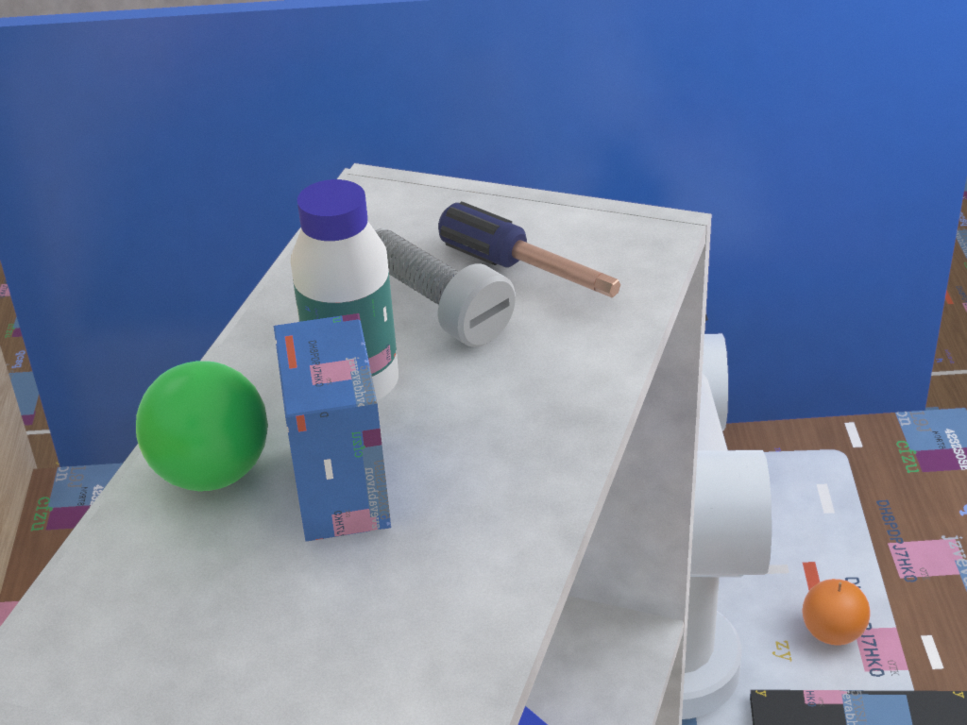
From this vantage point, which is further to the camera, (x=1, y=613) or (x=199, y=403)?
(x=1, y=613)

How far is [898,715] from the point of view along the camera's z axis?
1343 mm

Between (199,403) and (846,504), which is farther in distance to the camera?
(846,504)

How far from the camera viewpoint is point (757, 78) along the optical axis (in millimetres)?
1570

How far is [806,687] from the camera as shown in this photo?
1.385 metres

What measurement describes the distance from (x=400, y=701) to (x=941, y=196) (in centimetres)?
124.5

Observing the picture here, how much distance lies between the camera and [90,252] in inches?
65.35

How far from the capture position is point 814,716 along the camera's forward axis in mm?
1345

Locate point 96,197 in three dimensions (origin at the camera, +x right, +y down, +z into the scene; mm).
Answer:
(-406, -173, 1618)

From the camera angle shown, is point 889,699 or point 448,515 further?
point 889,699

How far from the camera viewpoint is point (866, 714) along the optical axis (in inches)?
52.95

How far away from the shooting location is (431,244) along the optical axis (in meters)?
0.827

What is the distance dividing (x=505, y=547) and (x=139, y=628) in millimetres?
153

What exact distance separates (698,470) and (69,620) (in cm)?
58.3

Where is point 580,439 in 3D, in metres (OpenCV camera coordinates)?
(0.044, 0.035, 0.699)

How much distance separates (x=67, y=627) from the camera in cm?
62.3

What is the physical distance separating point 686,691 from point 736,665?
0.181ft
